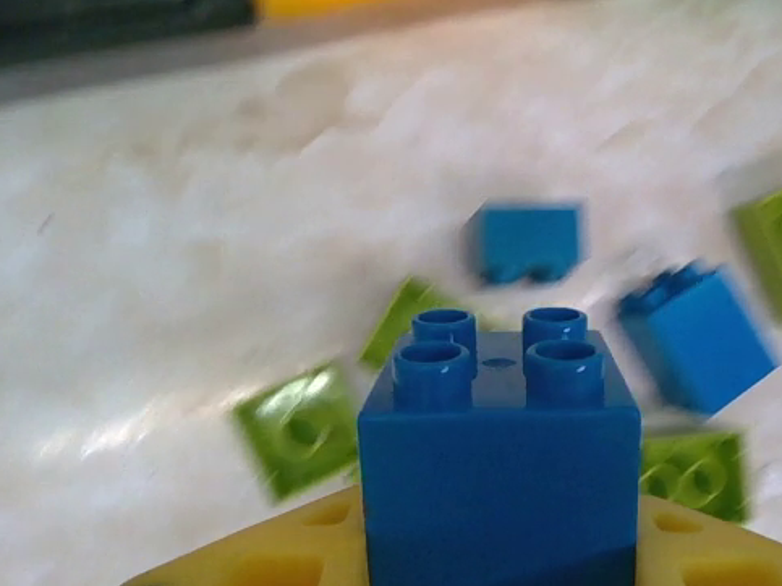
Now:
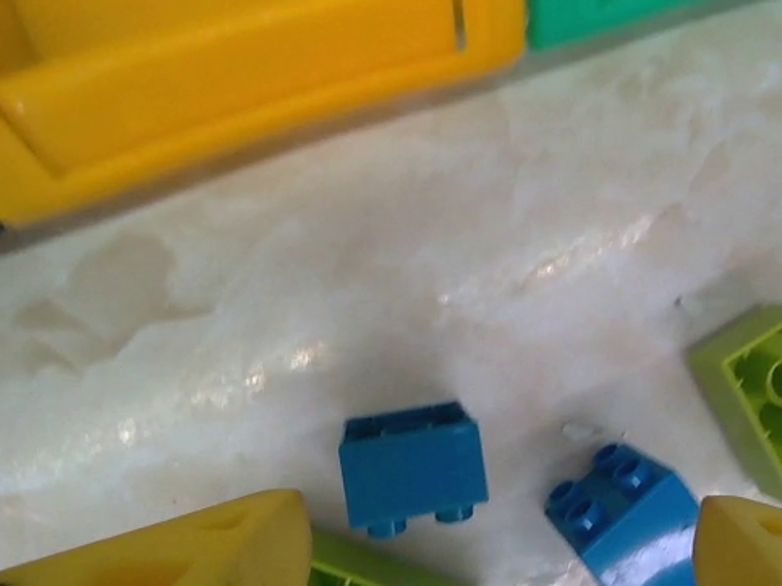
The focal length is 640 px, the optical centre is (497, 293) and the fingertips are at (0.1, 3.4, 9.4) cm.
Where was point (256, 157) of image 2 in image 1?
[415, 19]
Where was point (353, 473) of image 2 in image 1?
[489, 223]
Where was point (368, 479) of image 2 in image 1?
[501, 228]
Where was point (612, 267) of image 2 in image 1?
[677, 139]
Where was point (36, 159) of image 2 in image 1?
out of view
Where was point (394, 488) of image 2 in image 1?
[520, 237]
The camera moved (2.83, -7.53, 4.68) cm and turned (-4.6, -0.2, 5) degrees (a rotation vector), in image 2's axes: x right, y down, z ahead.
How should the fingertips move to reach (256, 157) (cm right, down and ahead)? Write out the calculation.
In image 1: (415, 19)
Lens distortion: small
Without the rotation = (415, 19) rotated by (4.6, 0.2, -5) degrees = (387, -35)
Disparity in y = -35 - 157 = -192 px
Pixels from centre = -35 - 293 = -328 px
Depth = (focal length * move down - pixels from centre * move ahead) / disparity = (640 * (-7.53) - (-328) * 4.68) / (-192) = (-4819.2 - (-1535.04)) / (-192) = -3284.16 / (-192) = 17.1 cm
Right of the camera = (x - centre x) * depth / focal length = (256 - 497) * 17.1 / 640 = -6.4 cm
Down from the camera = (y - centre y) * depth / focal length = (157 - 293) * 17.1 / 640 = -3.6 cm
Offset = (right, down, depth) - fingertips = (-6.4, -3.6, 17.1) - (0.1, 3.4, 9.4) = (-6.5, -7.0, 7.7) cm
Would the fingertips close on that exact spot? no
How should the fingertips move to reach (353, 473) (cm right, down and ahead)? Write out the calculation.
In image 1: (489, 223)
Lens distortion: small
Without the rotation = (489, 223) rotated by (4.6, 0.2, -5) degrees = (483, 171)
Disparity in y = 171 - 473 = -302 px
Pixels from centre = 171 - 293 = -122 px
Depth = (focal length * move down - pixels from centre * move ahead) / disparity = (640 * (-7.53) - (-122) * 4.68) / (-302) = (-4819.2 - (-570.96)) / (-302) = -4248.24 / (-302) = 14.1 cm
Right of the camera = (x - centre x) * depth / focal length = (353 - 497) * 14.1 / 640 = -3.2 cm
Down from the camera = (y - centre y) * depth / focal length = (473 - 293) * 14.1 / 640 = 4.0 cm
Offset = (right, down, depth) - fingertips = (-3.2, 4.0, 14.1) - (0.1, 3.4, 9.4) = (-3.3, 0.6, 4.7) cm
Would the fingertips close on that exact spot? no
